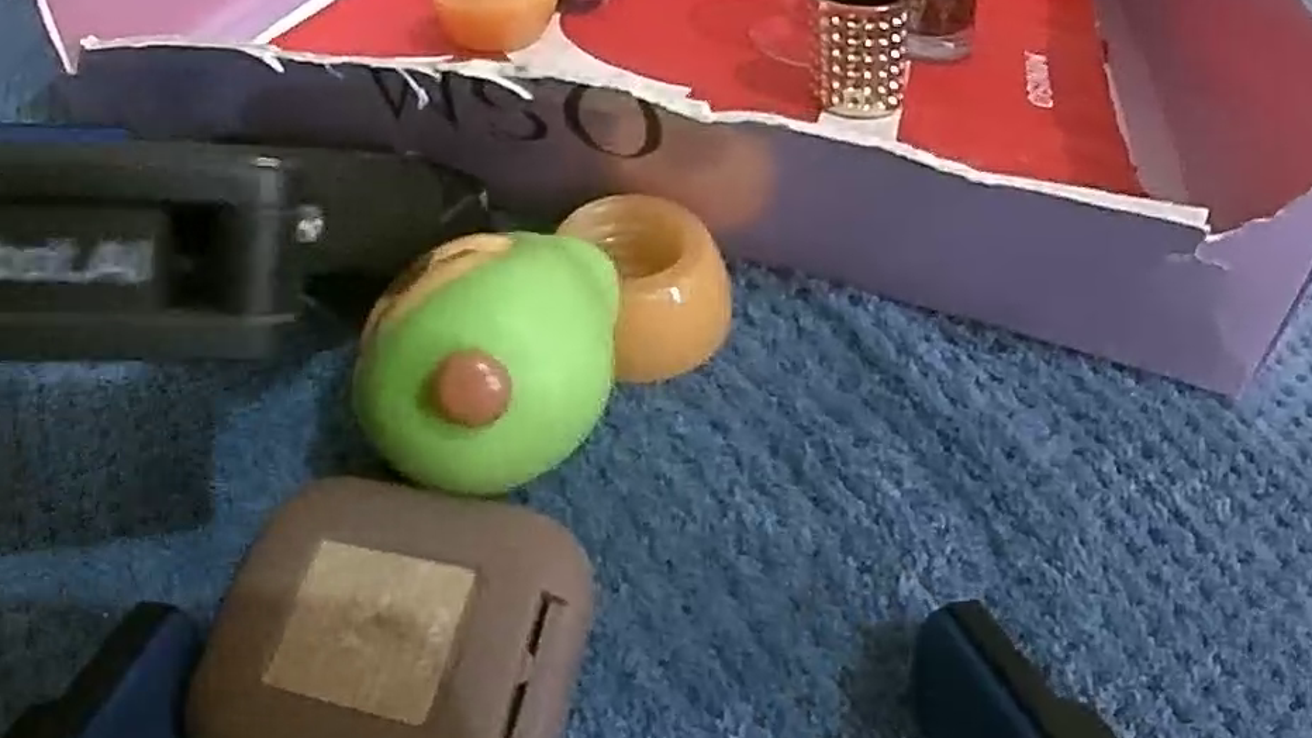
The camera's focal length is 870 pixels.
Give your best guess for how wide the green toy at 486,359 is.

~3.5 cm

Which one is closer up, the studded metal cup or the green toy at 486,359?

The green toy

